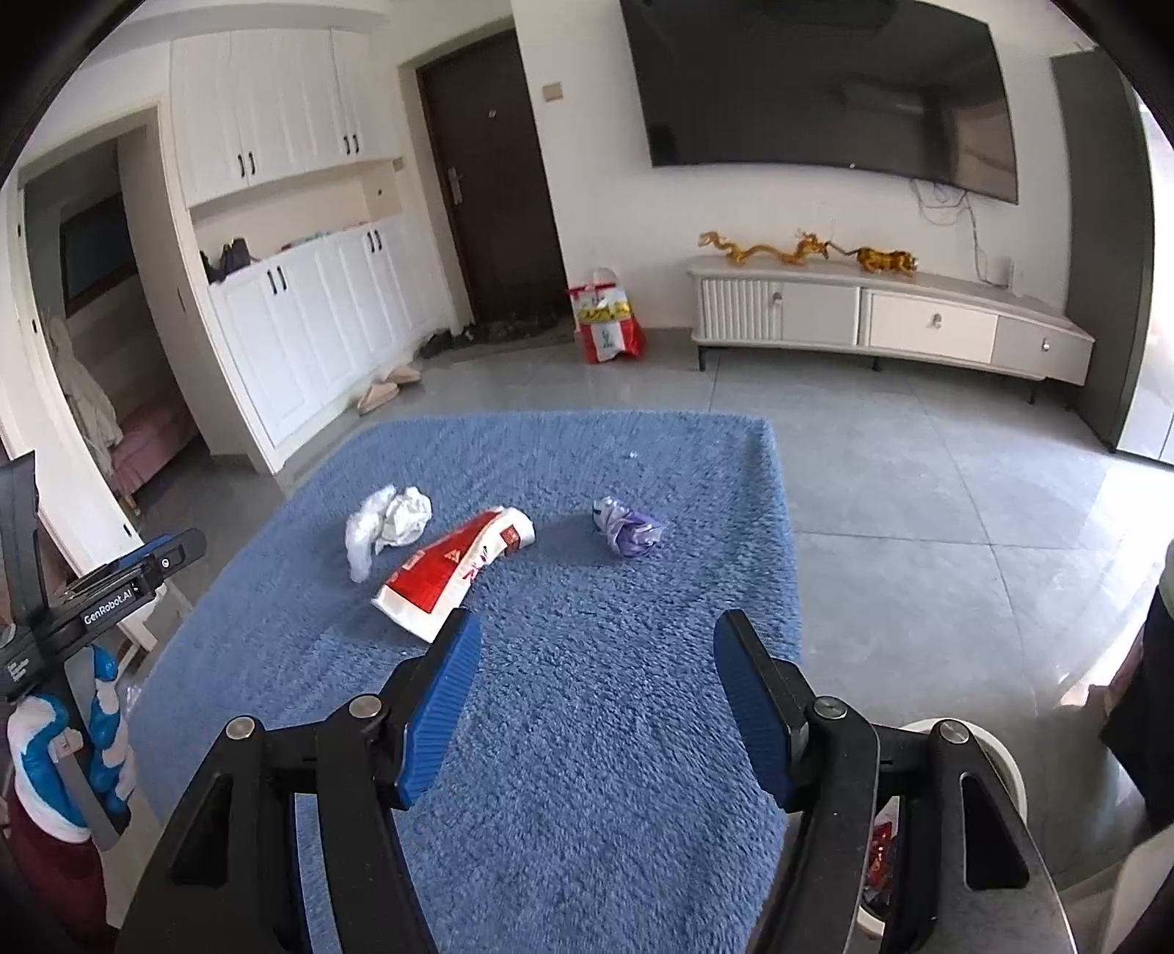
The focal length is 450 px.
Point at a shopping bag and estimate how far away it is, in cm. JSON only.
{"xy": [606, 316], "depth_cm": 170.7}
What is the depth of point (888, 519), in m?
0.910
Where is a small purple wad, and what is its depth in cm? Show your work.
Location: (628, 529)
Endpoints: (611, 552), (633, 511)
Apparent size = sqrt((633 - 611)^2 + (552 - 511)^2) = 47 px
Physical size ≈ 3.3 cm
Distance = focal length * physical size / apparent size = 450 * 3.3 / 47 = 31.6 cm
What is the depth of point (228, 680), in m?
0.283
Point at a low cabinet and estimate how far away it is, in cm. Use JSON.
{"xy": [881, 323], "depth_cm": 129.0}
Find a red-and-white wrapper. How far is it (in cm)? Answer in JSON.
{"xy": [456, 569], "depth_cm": 30.9}
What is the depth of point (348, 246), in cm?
187.9
